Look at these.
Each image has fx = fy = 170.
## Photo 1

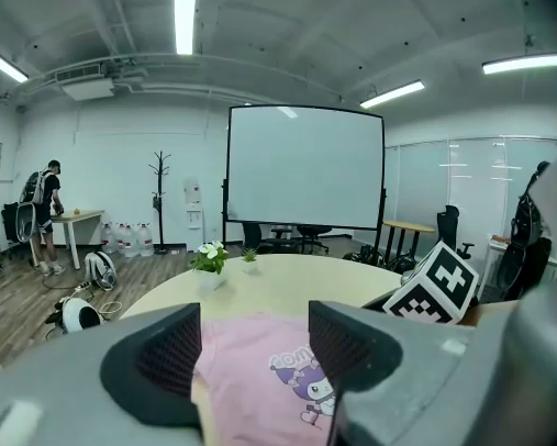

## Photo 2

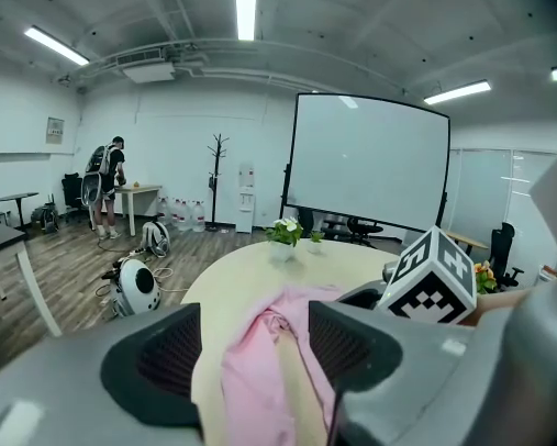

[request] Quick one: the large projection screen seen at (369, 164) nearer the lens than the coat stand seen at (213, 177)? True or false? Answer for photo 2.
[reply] True.
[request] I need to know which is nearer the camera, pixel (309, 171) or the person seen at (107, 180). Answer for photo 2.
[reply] Pixel (309, 171).
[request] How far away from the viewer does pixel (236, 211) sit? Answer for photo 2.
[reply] 3.03 meters.
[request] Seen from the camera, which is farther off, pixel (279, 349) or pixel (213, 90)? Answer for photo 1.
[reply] Pixel (213, 90).
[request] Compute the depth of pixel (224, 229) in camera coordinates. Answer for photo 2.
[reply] 3.02 meters.
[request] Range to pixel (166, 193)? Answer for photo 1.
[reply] 2.45 meters.
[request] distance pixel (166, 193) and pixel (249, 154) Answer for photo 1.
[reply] 2.15 meters.
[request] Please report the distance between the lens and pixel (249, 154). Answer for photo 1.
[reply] 1.14 meters.
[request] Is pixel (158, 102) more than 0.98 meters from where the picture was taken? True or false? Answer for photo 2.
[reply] True.
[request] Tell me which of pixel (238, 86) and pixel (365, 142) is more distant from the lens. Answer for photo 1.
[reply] Pixel (238, 86).
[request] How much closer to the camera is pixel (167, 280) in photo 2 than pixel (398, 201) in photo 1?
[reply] 2.05 meters.
